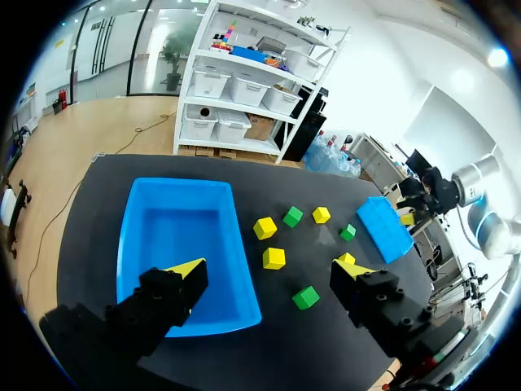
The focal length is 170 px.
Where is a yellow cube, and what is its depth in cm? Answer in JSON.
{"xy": [273, 258], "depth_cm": 27.9}
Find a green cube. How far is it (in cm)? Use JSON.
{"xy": [306, 297], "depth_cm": 24.8}
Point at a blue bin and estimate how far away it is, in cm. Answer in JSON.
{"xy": [389, 234], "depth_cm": 42.4}
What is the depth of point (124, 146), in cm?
113.9
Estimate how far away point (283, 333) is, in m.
0.216
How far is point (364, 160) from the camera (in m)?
2.876
